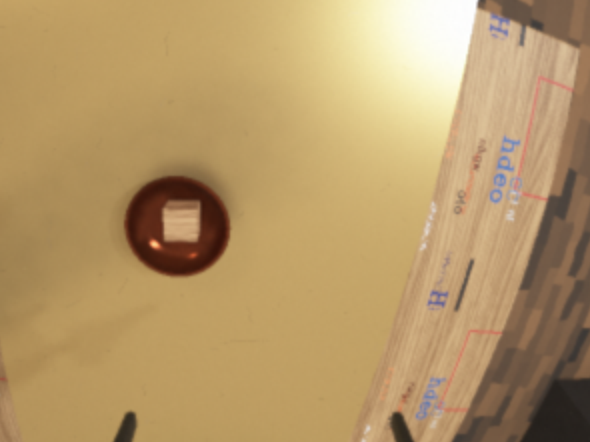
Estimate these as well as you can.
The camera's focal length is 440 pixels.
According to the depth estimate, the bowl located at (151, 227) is 34.4 cm from the camera.
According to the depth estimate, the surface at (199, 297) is 37.3 cm from the camera.
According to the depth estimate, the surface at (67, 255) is 34.8 cm from the camera.
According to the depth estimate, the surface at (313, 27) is 31.3 cm from the camera.
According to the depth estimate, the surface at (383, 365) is 41.8 cm from the camera.
